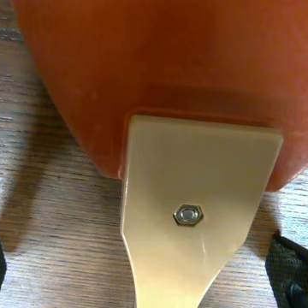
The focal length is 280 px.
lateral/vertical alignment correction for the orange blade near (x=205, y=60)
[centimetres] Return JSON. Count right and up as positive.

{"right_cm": 1.5, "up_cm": 6.4}

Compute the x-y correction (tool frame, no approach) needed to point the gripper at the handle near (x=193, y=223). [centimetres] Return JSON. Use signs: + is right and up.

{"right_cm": 1.5, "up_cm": 2.5}

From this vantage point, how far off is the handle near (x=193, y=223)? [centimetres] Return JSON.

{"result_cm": 7.1}

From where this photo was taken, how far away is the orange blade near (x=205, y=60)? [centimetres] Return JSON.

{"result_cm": 5.8}

